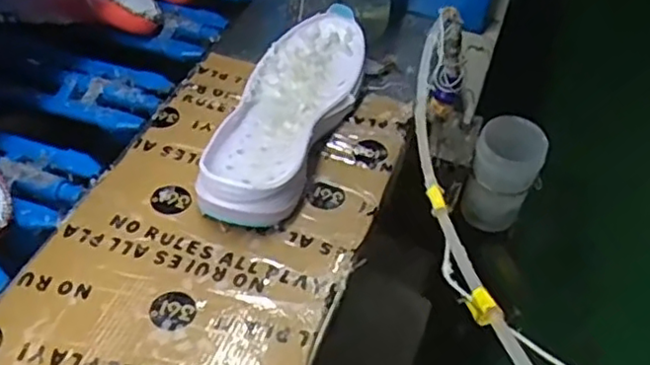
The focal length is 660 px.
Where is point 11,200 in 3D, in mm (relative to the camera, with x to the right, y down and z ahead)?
(-283, 16, 594)

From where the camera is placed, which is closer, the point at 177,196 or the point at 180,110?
the point at 177,196

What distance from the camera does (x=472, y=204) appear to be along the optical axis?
2.596 feet

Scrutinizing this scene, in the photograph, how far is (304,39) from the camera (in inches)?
27.18

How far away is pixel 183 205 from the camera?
570mm

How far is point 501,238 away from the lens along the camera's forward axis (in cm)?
91.3

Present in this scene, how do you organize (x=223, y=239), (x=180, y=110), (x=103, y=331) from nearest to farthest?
1. (x=103, y=331)
2. (x=223, y=239)
3. (x=180, y=110)

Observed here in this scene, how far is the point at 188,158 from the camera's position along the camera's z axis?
0.611m

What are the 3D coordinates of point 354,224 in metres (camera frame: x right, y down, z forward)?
(0.025, 0.036, 0.570)

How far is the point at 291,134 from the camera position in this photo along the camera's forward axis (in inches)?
23.91

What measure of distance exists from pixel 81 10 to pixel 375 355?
76.1 centimetres

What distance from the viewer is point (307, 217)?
1.875 feet

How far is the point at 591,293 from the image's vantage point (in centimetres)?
201.0

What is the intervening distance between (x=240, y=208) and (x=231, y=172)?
0.163ft

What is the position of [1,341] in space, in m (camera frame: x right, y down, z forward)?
(-0.231, 0.114, 0.471)

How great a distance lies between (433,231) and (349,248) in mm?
604

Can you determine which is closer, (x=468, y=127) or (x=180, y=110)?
(x=180, y=110)

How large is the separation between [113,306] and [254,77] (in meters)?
0.268

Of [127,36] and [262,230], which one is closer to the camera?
[262,230]

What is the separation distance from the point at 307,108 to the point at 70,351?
304 mm

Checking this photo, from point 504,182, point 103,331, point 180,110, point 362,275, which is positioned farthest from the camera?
point 362,275

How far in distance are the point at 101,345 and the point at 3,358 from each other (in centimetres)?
6.6

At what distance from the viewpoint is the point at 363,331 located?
118.9 cm
